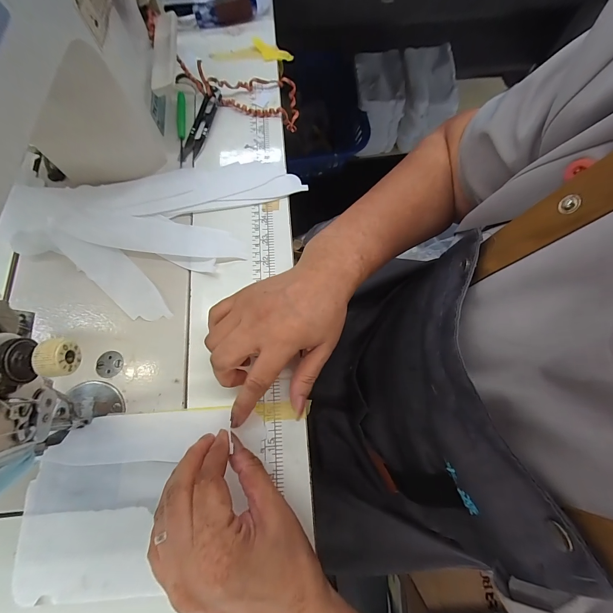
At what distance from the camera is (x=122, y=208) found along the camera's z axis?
1.021 ft

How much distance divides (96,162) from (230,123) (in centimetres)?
15.5

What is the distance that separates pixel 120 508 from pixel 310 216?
97.2 cm

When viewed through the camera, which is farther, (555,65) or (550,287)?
(555,65)

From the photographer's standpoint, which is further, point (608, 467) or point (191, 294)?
point (191, 294)

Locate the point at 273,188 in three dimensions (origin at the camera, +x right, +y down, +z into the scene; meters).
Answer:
(-0.037, -0.132, 0.330)

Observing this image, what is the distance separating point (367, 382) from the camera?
1.284 ft

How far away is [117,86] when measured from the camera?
255 millimetres

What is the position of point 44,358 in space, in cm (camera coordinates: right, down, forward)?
(-13.2, 2.6, 14.8)

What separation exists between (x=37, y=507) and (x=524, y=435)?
0.366 metres

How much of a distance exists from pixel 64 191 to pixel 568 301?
45.2cm

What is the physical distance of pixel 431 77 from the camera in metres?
0.811

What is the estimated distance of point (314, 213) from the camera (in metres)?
1.055

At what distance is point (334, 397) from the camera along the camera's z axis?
479mm

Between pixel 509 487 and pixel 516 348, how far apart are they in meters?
0.085

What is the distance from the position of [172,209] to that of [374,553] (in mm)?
483

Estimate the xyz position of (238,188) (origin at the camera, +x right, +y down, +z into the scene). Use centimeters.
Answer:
(-7.6, -13.2, 32.9)

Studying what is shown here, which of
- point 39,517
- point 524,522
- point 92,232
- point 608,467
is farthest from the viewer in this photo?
point 92,232

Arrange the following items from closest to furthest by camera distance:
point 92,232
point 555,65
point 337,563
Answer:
point 555,65 → point 92,232 → point 337,563

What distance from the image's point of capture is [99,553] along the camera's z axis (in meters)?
0.229

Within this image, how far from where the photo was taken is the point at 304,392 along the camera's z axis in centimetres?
24.5

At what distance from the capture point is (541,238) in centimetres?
18.4

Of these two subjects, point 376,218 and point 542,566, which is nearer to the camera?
point 542,566
